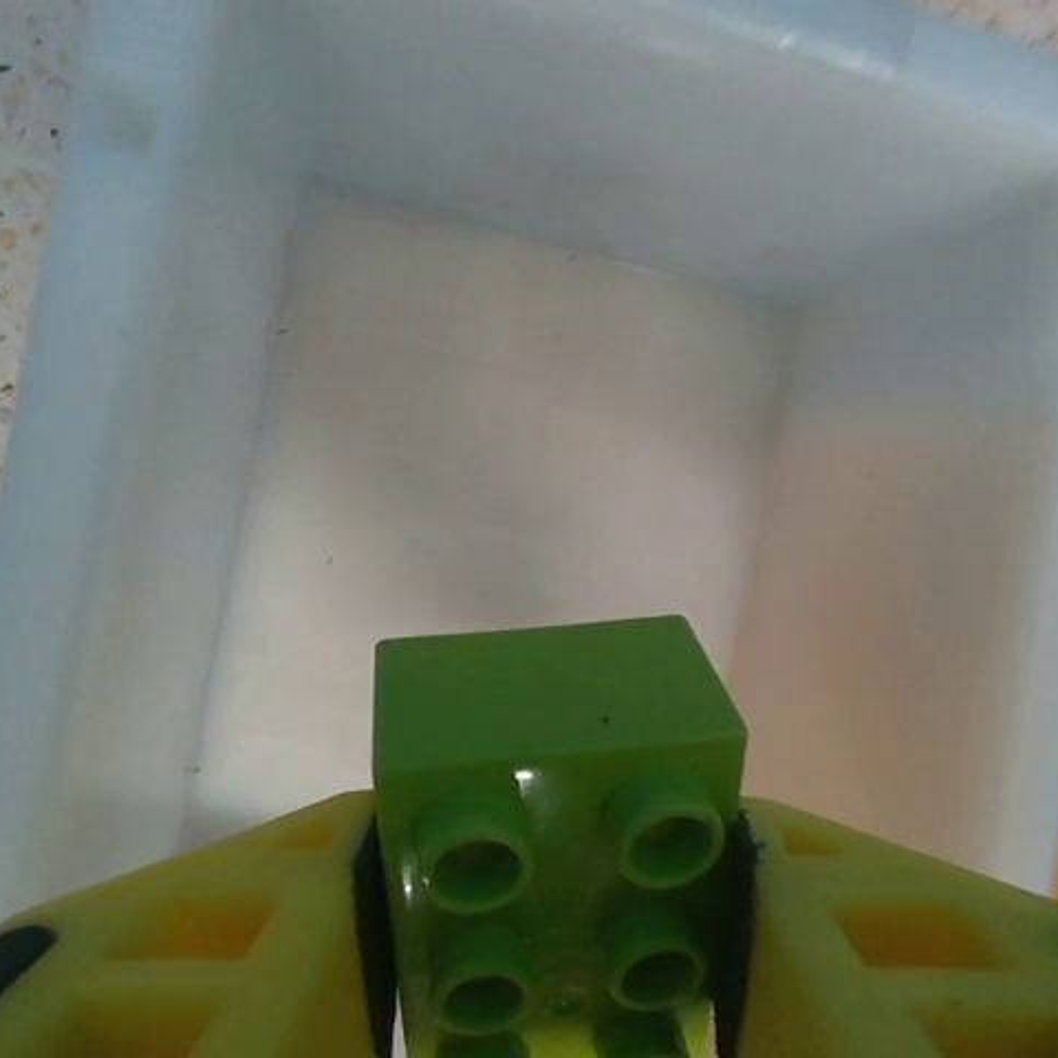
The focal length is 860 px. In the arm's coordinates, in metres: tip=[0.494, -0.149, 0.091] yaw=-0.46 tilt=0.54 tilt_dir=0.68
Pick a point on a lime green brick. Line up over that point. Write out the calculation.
Lime green brick: pixel (556, 794)
Spot straight below the gripper: (555, 843)
Gap right in the image ~ -0.004 m
Gap up in the image ~ 0.011 m
Image right, in the arm's axes = (cos(yaw), sin(yaw)) = (cos(-0.46), sin(-0.46)) = (0.896, -0.444)
Image up, in the arm's axes = (-sin(yaw), cos(yaw)) = (0.444, 0.896)
Move = gap right * image right + gap up * image up = -0.004 * (0.896, -0.444) + 0.011 * (0.444, 0.896) = (0.001, 0.012) m
Target = tip + move = (0.494, -0.149) + (0.001, 0.012) = (0.495, -0.137) m
Distance to move = sqrt(0.001**2 + 0.012**2) = 0.012 m
Lined up before the move (within 0.02 m)? 0.012 < 0.02, so yes
